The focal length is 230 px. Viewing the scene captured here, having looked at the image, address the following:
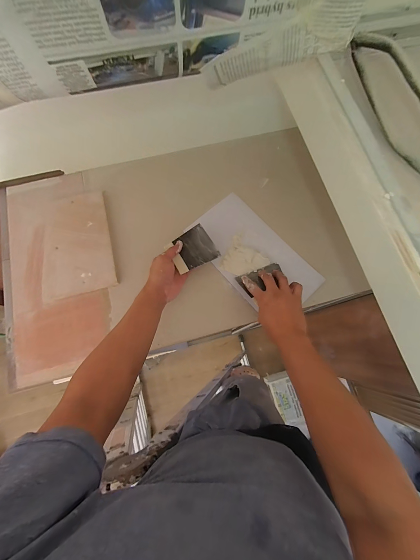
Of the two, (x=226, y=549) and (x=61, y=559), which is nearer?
(x=61, y=559)

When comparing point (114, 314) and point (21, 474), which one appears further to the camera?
point (114, 314)

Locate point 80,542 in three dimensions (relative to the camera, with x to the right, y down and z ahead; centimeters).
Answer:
(-9.5, 19.3, 17.2)

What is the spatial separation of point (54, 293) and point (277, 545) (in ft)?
1.941

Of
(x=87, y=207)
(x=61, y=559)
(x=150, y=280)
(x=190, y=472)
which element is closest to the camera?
(x=61, y=559)

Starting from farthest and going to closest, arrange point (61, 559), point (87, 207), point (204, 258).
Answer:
point (87, 207) > point (204, 258) > point (61, 559)

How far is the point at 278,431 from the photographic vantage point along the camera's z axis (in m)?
0.491

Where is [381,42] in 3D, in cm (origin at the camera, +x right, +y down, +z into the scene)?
(30.8, -42.5, 41.8)

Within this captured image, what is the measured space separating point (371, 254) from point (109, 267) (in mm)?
533

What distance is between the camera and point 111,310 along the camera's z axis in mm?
550

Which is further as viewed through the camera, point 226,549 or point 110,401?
point 110,401

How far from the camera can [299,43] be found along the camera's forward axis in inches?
9.65

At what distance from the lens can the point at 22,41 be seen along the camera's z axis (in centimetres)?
18.9

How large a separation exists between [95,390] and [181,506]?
0.192 metres

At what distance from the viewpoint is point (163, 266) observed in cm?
47.1

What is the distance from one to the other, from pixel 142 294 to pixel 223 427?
1.053 ft

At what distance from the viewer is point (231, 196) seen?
62.1cm

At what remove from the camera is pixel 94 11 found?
18.1 centimetres

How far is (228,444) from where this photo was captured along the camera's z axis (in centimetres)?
36.1

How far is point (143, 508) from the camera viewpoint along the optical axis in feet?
0.707

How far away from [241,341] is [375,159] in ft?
7.898

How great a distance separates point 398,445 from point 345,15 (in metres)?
1.931

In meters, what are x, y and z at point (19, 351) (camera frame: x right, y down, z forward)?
(-0.426, 0.159, 0.522)
